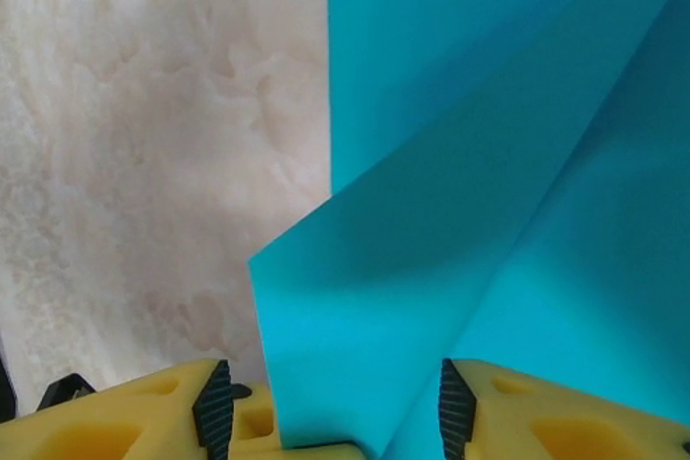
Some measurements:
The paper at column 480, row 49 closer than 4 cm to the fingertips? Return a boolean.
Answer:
false
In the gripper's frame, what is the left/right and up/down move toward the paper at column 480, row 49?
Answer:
right by 2.8 cm, up by 4.8 cm
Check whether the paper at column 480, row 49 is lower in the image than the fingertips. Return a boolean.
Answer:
false
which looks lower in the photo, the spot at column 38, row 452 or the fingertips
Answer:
the spot at column 38, row 452
